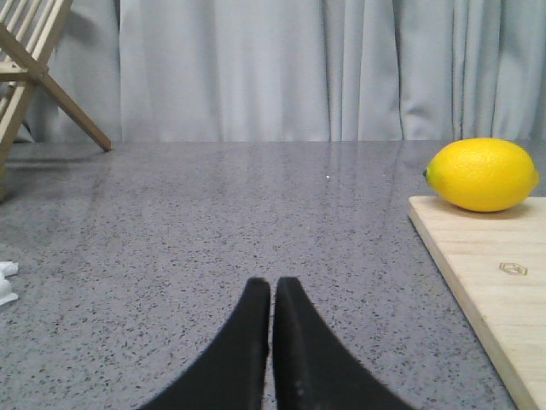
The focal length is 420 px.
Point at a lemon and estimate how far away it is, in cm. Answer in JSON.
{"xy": [482, 174], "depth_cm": 34.4}
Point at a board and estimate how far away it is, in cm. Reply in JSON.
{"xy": [495, 282], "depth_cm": 26.9}
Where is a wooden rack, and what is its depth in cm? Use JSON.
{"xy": [34, 78], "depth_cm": 50.5}
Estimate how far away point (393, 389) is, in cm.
21.4
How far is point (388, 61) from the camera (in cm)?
68.2
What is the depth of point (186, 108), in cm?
72.3
